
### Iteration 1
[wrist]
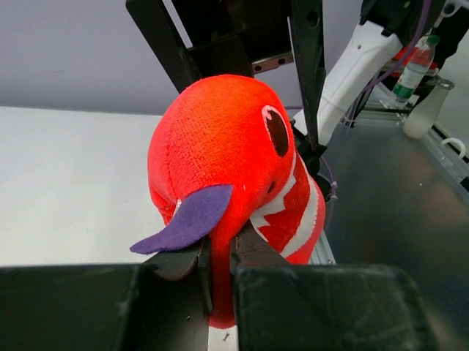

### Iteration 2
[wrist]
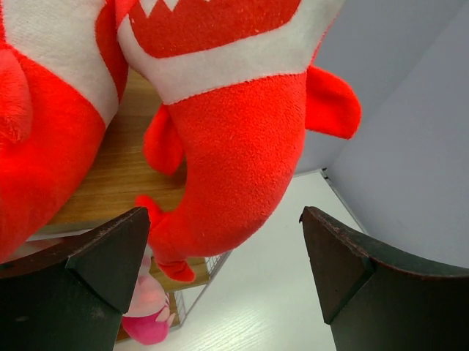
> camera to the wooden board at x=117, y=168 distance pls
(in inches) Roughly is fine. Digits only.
8
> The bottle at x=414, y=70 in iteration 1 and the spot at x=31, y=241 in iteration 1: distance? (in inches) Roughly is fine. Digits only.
44
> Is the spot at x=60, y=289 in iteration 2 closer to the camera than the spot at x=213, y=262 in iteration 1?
Yep
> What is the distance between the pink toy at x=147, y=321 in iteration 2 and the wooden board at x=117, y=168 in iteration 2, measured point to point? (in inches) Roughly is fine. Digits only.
12
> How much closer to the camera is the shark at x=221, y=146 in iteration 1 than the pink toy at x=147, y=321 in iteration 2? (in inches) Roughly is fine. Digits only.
12
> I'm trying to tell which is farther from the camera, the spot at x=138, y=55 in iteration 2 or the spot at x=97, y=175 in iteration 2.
spot at x=97, y=175 in iteration 2
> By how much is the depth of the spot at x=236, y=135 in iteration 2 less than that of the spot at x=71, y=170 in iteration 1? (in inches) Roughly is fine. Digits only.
17
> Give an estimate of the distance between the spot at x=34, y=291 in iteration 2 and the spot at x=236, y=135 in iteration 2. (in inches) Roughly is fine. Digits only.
4
